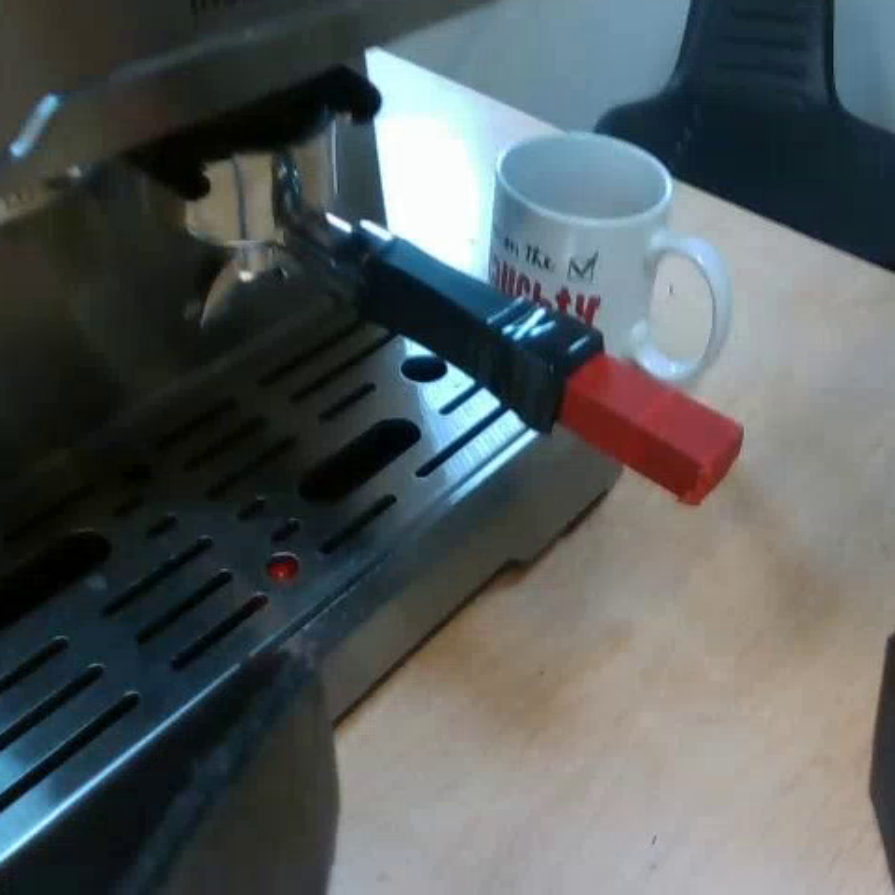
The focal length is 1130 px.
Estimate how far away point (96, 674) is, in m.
0.338
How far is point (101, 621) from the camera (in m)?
0.348
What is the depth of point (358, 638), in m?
0.367
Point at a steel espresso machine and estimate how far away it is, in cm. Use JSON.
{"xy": [234, 493], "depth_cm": 39.4}
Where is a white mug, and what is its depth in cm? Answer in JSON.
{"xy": [582, 241], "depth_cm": 48.8}
